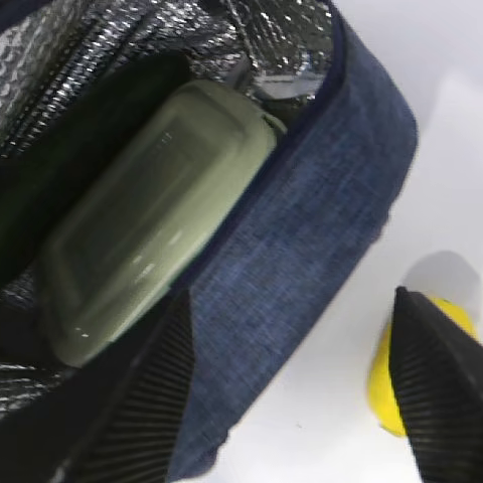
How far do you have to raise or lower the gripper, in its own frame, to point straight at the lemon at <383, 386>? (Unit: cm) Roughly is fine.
11 cm down
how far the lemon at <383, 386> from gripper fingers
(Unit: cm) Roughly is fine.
15 cm
